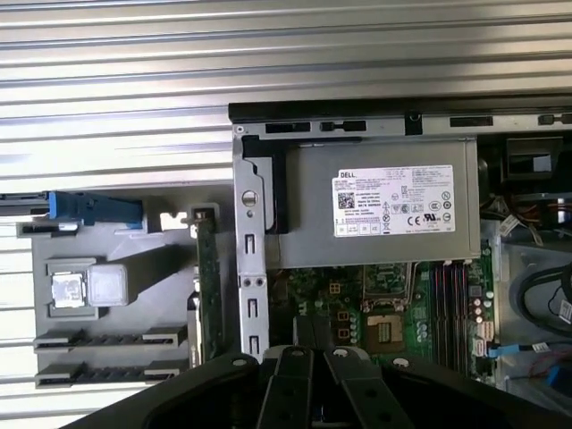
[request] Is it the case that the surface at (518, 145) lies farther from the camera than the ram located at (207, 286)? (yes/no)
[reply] No
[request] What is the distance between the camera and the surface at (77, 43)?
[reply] It's roughly 37.6 cm from the lens.
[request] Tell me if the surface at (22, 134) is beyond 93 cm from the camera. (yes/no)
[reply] No
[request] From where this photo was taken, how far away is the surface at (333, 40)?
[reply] Estimated at 37.6 cm.
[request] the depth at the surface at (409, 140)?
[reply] It's 22.3 cm away.
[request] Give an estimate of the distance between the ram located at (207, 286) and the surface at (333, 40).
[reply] It's about 28.5 cm.
